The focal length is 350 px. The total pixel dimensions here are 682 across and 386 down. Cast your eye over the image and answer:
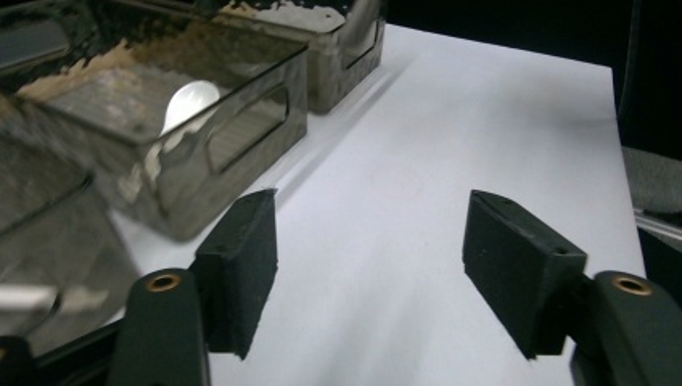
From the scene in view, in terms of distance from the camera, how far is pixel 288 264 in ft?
0.690

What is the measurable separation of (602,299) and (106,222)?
0.181 m

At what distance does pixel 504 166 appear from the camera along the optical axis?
0.956 ft

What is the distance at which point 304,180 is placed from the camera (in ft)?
0.871

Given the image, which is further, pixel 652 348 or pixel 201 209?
pixel 201 209

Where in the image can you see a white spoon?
(188, 108)

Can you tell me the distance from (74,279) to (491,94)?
392 mm

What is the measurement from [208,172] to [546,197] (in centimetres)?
24.3

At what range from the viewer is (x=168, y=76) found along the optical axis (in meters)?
0.367

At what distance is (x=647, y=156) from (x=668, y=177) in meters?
0.101

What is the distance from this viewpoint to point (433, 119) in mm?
338

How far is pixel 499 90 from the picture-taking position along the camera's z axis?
0.388m

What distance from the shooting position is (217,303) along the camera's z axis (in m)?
0.072

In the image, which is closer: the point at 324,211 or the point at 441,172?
the point at 324,211

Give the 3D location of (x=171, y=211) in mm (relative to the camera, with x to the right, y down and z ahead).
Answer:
(-96, 10, 196)

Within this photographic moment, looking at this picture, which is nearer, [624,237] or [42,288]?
[42,288]

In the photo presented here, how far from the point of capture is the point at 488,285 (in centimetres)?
8.2

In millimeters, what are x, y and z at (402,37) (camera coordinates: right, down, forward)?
(87, -219, 489)
